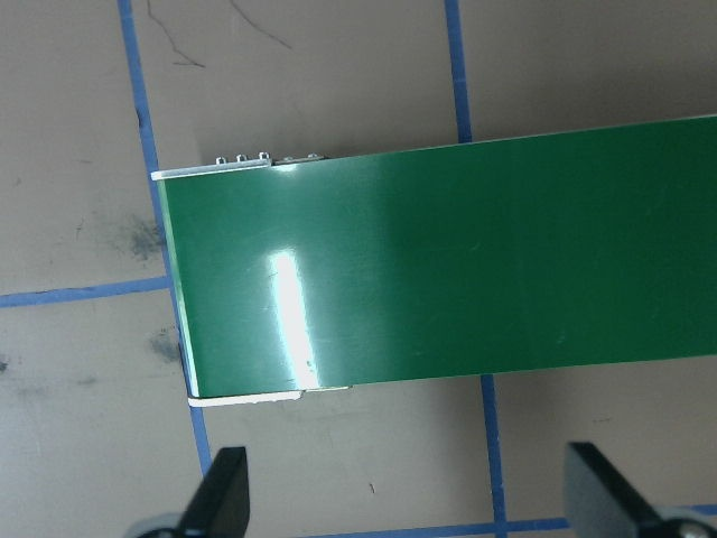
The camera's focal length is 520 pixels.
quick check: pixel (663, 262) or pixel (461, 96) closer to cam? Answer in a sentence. Pixel (663, 262) and pixel (461, 96) differ in depth, and the closer of them is pixel (663, 262).
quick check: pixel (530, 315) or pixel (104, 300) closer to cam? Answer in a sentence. Pixel (530, 315) and pixel (104, 300) differ in depth, and the closer of them is pixel (530, 315).
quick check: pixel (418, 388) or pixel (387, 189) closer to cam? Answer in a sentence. Pixel (418, 388) and pixel (387, 189) differ in depth, and the closer of them is pixel (387, 189).
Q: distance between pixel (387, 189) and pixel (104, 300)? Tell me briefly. As the crow flies, pixel (387, 189) to pixel (104, 300) is 25.7 centimetres.
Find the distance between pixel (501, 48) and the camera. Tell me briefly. The image puts pixel (501, 48) at a depth of 37.5 centimetres.
